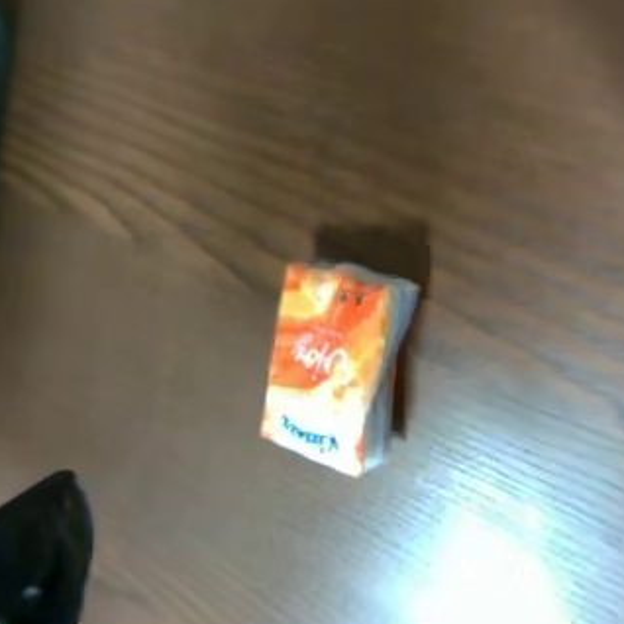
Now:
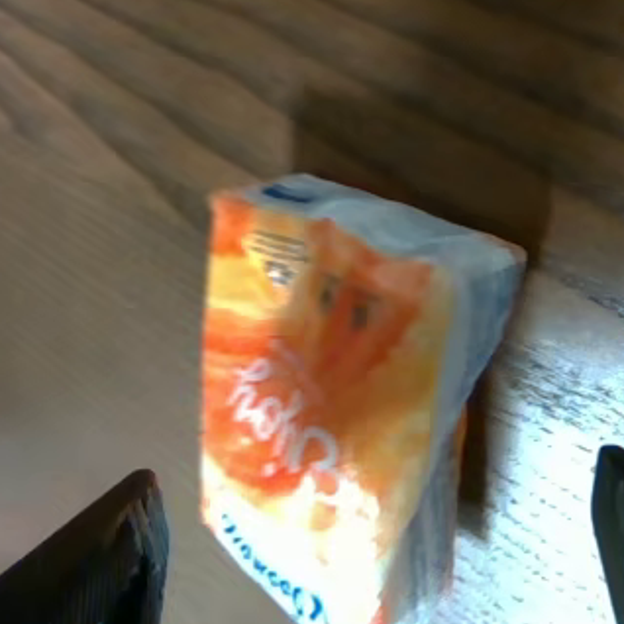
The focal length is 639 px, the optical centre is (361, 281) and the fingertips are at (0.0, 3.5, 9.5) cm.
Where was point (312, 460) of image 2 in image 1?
[336, 364]
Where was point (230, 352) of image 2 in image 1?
[292, 333]
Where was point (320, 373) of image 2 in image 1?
[340, 328]
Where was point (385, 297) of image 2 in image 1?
[368, 294]
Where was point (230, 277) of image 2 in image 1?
[293, 300]
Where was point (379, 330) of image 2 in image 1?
[365, 307]
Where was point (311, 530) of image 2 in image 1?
[333, 399]
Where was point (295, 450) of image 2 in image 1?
[327, 363]
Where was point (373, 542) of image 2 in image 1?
[361, 399]
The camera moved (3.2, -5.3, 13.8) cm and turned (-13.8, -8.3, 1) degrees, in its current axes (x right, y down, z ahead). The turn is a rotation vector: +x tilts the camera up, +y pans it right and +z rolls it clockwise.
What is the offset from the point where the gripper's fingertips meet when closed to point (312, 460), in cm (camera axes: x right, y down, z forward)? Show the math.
Match in image 1: (336, 364)
Lens distortion: small
With the camera's turn undone = (336, 364) rotated by (13.8, 8.3, -1) degrees = (429, 209)
Shift in y = 209 − 460 = -251 px
Pixels from centre = 209 − 281 = -72 px
Depth = (focal length × move down − pixels from centre × move ahead) ÷ shift = (639 × (-5.3) − (-72) × 13.8) ÷ (-251) = (-3386.7 − (-993.6)) ÷ (-251) = -2393.1 ÷ (-251) = 9.5 cm
Right of the camera = (x − centre x) × depth ÷ focal length = (312 − 361) × 9.5 ÷ 639 = -0.7 cm
Down from the camera = (y − centre y) × depth ÷ focal length = (460 − 281) × 9.5 ÷ 639 = 2.7 cm
Offset = (right, down, depth) − fingertips = (-0.7, 2.7, 9.5) − (0.0, 3.5, 9.5) = (-0.7, -0.8, 0.0) cm
Would the fingertips close on that exact spot? yes
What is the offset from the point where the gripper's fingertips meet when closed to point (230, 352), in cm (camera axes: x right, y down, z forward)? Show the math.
Match in image 1: (292, 333)
Lens distortion: small
With the camera's turn undone = (292, 333) rotated by (13.8, 8.3, -1) degrees = (385, 178)
Shift in y = 178 − 352 = -174 px
Pixels from centre = 178 − 281 = -103 px
Depth = (focal length × move down − pixels from centre × move ahead) ÷ shift = (639 × (-5.3) − (-103) × 13.8) ÷ (-174) = (-3386.7 − (-1421.4)) ÷ (-174) = -1965.3 ÷ (-174) = 11.3 cm
Right of the camera = (x − centre x) × depth ÷ focal length = (230 − 361) × 11.3 ÷ 639 = -2.3 cm
Down from the camera = (y − centre y) × depth ÷ focal length = (352 − 281) × 11.3 ÷ 639 = 1.3 cm
Offset = (right, down, depth) − fingertips = (-2.3, 1.3, 11.3) − (0.0, 3.5, 9.5) = (-2.3, -2.2, 1.8) cm
Would the fingertips close on that exact spot? no
